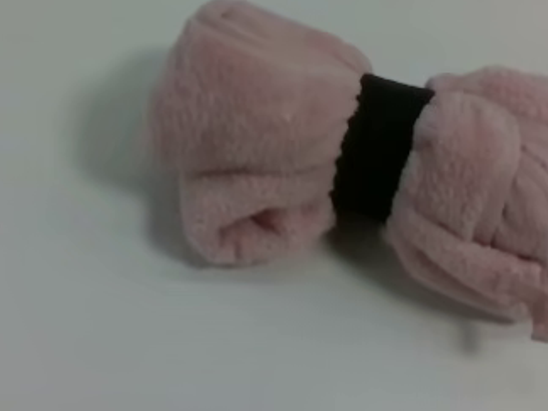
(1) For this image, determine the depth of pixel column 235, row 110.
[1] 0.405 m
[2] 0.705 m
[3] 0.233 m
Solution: 1
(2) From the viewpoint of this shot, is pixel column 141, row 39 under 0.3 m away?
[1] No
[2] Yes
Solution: 1
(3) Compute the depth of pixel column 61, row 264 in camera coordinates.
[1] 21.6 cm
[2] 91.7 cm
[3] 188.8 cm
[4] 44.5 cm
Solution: 4
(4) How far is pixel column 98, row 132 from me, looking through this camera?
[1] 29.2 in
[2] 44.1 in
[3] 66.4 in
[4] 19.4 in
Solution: 4
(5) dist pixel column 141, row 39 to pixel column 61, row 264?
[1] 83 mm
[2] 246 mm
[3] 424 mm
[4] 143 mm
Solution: 4
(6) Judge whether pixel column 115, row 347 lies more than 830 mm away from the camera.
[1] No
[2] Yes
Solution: 1
